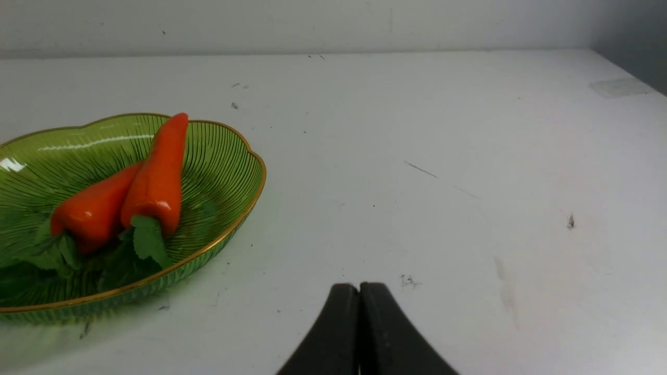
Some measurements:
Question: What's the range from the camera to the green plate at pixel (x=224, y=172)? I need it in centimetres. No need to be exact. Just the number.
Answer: 42

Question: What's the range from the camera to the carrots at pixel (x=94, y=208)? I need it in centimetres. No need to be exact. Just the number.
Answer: 34

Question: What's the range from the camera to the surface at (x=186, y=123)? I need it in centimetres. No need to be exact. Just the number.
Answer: 44

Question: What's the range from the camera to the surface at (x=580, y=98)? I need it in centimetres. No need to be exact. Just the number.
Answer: 59

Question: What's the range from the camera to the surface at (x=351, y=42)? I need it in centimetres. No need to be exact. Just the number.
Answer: 73

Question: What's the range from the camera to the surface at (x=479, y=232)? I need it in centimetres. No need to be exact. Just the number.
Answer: 38

